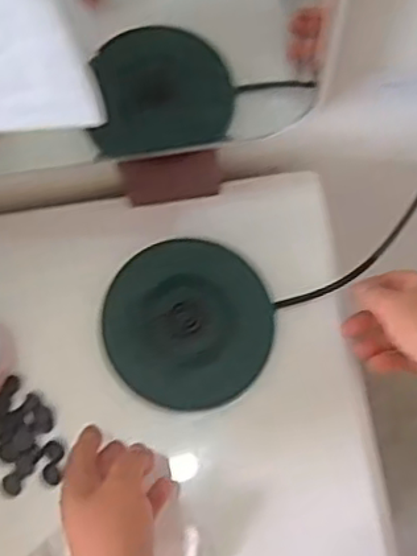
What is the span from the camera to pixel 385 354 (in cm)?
59.2

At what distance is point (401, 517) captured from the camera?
50.85 inches

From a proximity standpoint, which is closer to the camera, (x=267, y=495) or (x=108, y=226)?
(x=267, y=495)

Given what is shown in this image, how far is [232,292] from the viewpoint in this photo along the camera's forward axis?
62.0 centimetres

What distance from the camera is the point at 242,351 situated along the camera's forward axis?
0.610m

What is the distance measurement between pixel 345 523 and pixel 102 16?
50.8 centimetres

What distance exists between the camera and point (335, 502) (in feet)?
1.923

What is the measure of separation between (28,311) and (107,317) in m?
0.068

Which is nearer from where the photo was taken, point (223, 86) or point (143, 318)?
point (143, 318)

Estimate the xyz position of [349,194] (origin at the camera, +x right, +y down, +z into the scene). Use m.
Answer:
(0.120, -0.071, 0.631)

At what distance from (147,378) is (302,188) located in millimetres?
232

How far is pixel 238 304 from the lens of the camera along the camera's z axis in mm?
617

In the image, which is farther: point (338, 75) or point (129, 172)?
point (129, 172)

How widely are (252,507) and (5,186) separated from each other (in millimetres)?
333

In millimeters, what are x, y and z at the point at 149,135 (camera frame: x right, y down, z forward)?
(-54, -132, 680)

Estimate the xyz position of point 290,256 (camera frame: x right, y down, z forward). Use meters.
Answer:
(0.072, -0.019, 0.643)

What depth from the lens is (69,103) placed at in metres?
0.404

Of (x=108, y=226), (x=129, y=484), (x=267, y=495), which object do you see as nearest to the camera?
(x=129, y=484)

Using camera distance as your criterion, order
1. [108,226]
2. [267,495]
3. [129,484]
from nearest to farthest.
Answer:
[129,484]
[267,495]
[108,226]

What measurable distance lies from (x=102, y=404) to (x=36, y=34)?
33.1 cm

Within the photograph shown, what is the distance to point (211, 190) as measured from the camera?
645mm

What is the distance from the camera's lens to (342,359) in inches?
23.92

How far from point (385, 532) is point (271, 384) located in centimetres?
14.1
